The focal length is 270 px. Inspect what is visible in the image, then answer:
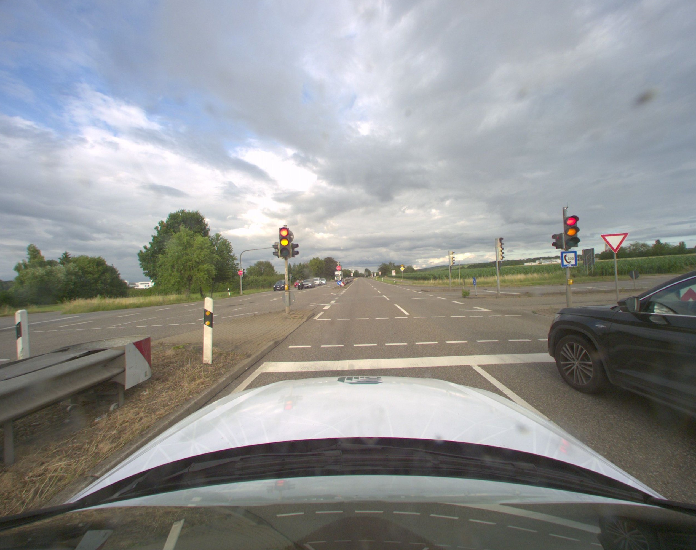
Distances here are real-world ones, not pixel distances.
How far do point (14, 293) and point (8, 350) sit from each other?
3466 inches

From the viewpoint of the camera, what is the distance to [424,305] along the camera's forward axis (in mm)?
13585

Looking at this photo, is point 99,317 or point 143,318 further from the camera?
point 99,317

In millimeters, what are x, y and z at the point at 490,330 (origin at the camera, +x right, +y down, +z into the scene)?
(3864, 1479, 7135)

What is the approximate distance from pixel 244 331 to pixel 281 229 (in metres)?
4.14

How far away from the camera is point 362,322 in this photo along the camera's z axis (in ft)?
29.0

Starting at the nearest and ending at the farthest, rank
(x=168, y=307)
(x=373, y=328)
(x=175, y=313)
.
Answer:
(x=373, y=328) → (x=175, y=313) → (x=168, y=307)

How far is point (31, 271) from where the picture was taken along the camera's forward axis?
65.7m

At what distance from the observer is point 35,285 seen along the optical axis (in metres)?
67.3

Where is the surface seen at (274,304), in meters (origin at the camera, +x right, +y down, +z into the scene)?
(-4.58, 1.83, 16.94)

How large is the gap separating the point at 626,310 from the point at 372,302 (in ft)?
43.8

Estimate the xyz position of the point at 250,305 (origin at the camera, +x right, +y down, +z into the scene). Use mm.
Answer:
(-6236, 1934, 17440)

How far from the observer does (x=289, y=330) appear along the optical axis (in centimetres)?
778

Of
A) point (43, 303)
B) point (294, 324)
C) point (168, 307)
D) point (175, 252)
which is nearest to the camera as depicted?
point (294, 324)

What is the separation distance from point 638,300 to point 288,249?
9462mm

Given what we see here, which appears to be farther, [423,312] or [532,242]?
[532,242]

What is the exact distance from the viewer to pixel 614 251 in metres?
9.81

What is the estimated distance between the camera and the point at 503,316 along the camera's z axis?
9453 mm

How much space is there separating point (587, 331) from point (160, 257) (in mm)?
37177

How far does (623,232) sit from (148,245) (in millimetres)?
45232

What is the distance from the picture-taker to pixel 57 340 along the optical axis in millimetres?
8961

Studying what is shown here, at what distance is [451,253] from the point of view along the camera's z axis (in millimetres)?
25308

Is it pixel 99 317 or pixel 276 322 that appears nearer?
pixel 276 322
